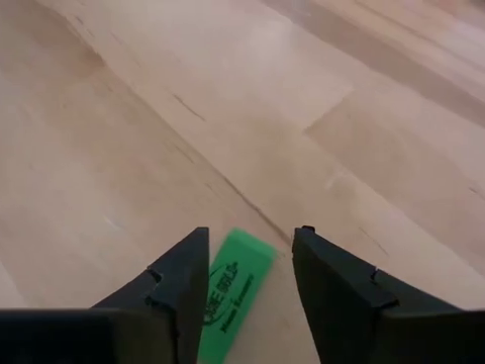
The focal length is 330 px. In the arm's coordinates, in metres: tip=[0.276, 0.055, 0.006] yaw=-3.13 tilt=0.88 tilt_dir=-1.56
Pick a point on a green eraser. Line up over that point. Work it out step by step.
Green eraser: pixel (240, 267)
Spot straight below the gripper: (251, 258)
Gap right in the picture ≈ -0.004 m
Gap up in the picture ≈ -0.003 m
Picture right, in the arm's axes = (cos(yaw), sin(yaw)) = (cos(-3.13), sin(-3.13)) = (-1.000, -0.012)
Picture up, in the arm's axes = (-sin(yaw), cos(yaw)) = (0.012, -1.000)
Move = gap right · picture right + gap up · picture up = -0.004 · (-1.000, -0.012) + (-0.003) · (0.012, -1.000) = (0.004, 0.003) m
Target = tip + move = (0.276, 0.055) + (0.004, 0.003) = (0.280, 0.058) m
Length of the move = √(0.004² + 0.003²) = 0.005 m
Lined up to begin with (within 0.02 m)? 0.005 < 0.02, so yes
